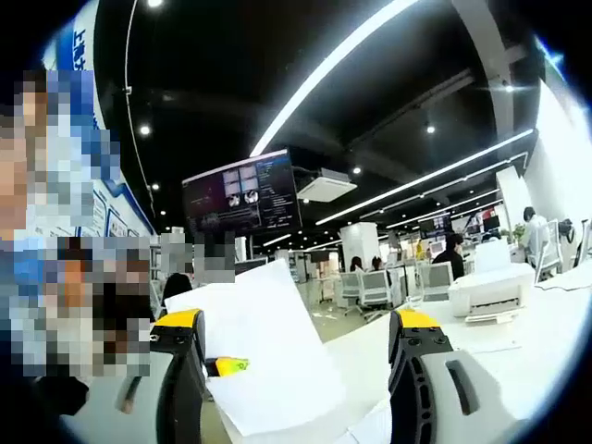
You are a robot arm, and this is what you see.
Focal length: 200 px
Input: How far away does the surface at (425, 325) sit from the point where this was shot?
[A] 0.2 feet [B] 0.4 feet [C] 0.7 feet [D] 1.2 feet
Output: A
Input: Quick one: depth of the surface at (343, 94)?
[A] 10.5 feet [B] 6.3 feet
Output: B
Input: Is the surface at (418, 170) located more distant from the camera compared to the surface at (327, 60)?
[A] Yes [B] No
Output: A
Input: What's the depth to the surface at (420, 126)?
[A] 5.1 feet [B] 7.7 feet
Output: B
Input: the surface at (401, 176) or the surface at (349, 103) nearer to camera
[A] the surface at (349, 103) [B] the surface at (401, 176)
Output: A
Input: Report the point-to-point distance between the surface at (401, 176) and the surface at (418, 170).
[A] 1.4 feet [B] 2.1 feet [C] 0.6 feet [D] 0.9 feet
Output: A
